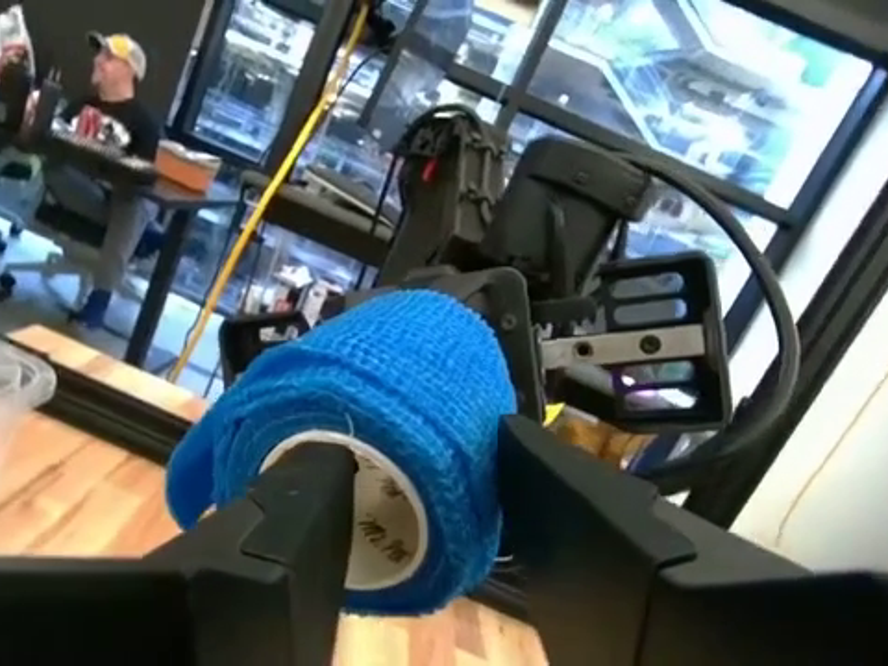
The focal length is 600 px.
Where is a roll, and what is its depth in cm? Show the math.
Pixel: (389, 387)
Endpoints: (244, 375), (498, 504)
Size in the image = √((498 - 244)² + (504 - 375)²) = 285 px
Physical size ≈ 4.9 cm
Depth = focal length · physical size / size in the image = 600 · 4.9 / 285 = 10.3 cm
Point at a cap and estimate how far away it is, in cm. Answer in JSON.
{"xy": [121, 45], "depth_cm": 278.7}
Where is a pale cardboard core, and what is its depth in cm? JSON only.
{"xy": [389, 548], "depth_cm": 9.9}
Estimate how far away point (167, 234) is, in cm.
202.9
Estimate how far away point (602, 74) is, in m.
3.136
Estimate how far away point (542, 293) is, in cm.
27.6
